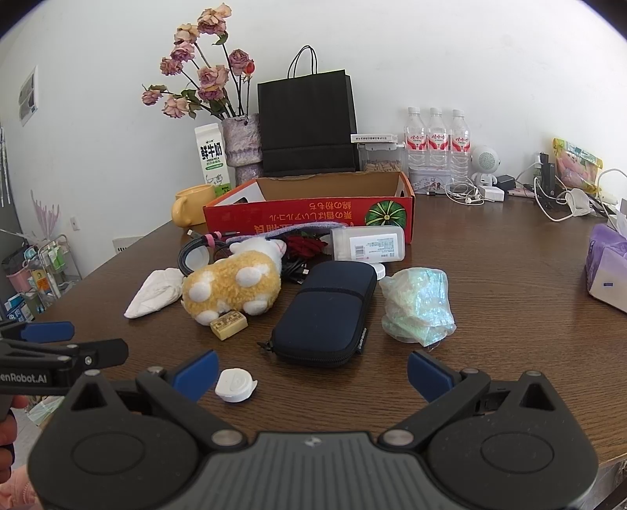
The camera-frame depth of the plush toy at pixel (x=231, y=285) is 27.0 centimetres.
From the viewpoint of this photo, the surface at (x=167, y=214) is 107.4 centimetres away.
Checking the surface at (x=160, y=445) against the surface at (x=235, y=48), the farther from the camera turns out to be the surface at (x=235, y=48).
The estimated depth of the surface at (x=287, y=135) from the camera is 71.4 centimetres.
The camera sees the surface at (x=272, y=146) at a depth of 74.0 centimetres.
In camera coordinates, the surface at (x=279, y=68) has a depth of 70.4 centimetres.
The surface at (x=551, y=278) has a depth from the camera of 29.1 centimetres.
